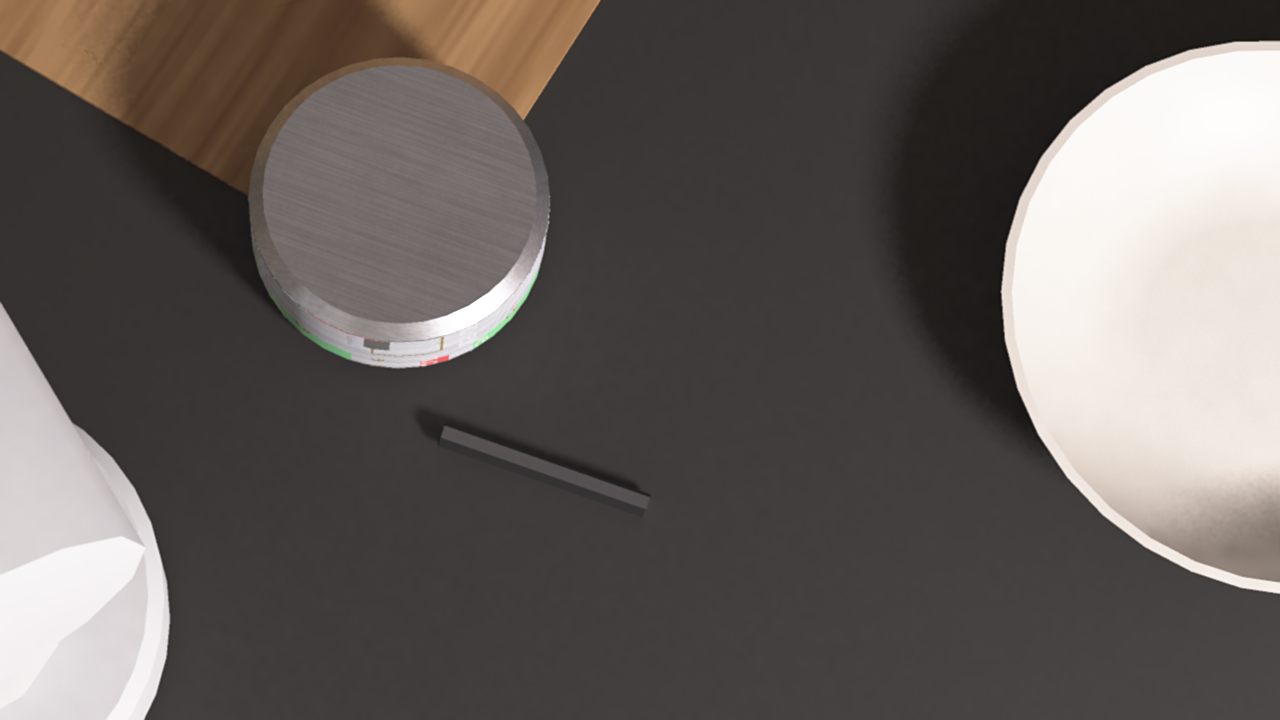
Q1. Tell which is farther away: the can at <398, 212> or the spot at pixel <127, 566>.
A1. The can at <398, 212>

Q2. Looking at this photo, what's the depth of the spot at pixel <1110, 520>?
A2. 90.5 cm

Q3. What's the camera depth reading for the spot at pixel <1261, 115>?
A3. 96.1 cm

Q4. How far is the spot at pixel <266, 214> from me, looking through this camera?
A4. 90.4 cm

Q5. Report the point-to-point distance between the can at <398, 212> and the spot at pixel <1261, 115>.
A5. 26.0 cm

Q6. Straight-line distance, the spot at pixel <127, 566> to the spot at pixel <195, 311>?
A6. 20.9 cm

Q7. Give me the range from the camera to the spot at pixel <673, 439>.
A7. 93.3 cm

